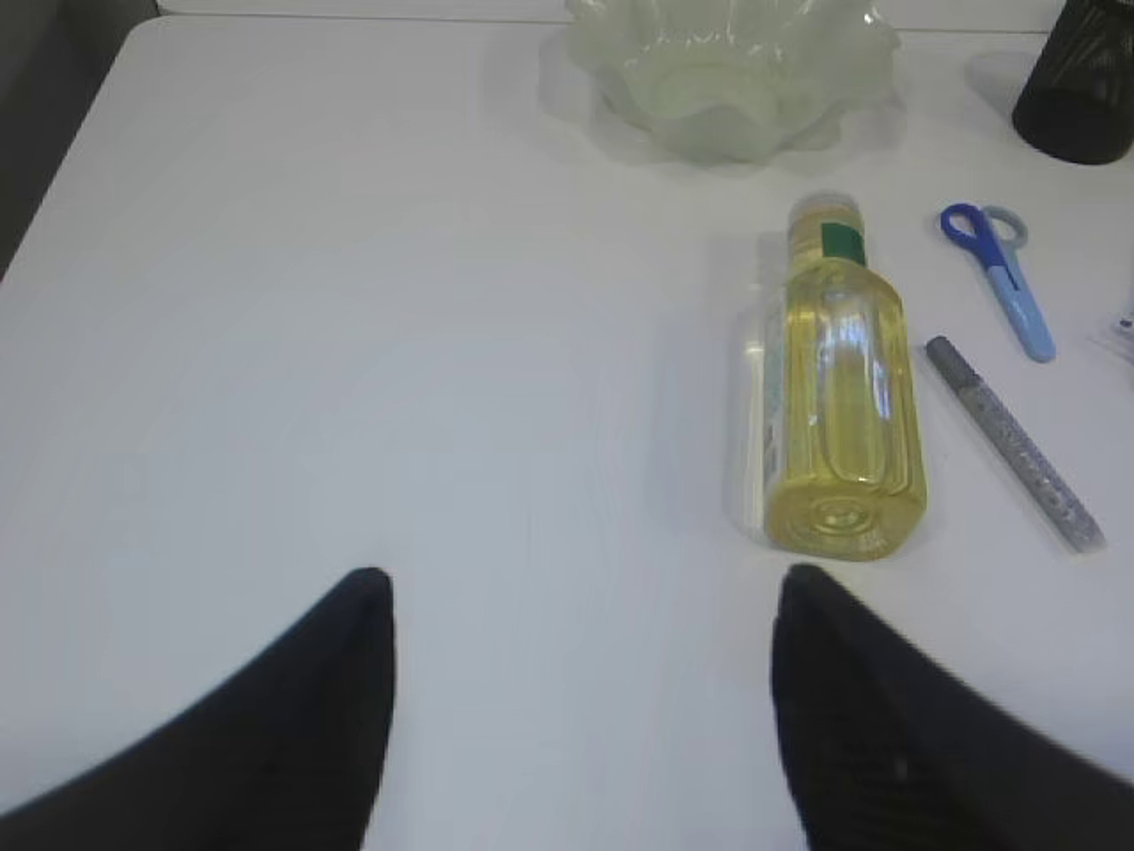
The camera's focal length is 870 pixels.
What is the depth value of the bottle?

Its depth is about 37.7 centimeters.

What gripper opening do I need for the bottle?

Probably around 6.3 centimeters.

